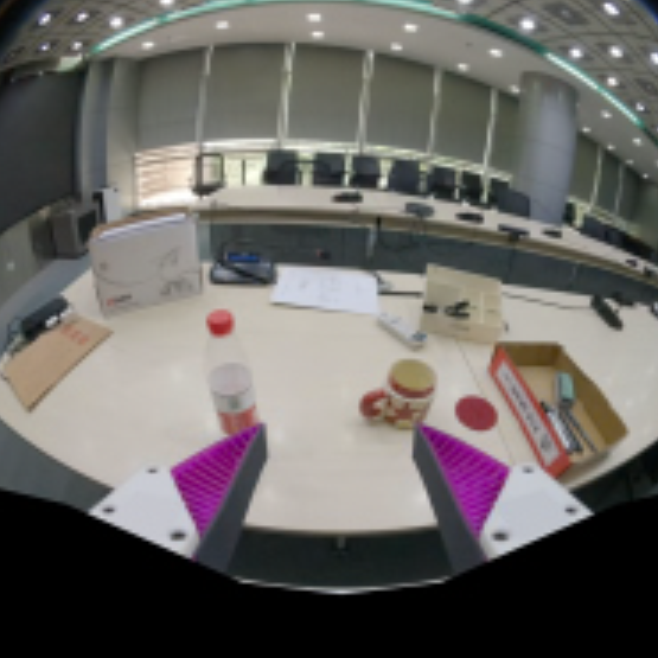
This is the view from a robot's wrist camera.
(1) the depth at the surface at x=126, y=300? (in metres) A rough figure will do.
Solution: 0.72 m
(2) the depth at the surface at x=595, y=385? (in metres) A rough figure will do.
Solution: 0.49 m
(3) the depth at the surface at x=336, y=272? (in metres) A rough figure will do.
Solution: 1.00 m
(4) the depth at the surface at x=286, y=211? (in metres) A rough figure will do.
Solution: 1.88 m
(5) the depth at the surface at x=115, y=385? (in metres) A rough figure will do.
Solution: 0.52 m
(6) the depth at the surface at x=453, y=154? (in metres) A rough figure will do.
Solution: 4.83 m
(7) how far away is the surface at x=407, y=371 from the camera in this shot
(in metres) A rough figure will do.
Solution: 0.50 m
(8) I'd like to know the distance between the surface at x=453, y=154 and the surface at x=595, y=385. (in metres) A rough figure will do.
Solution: 5.77 m
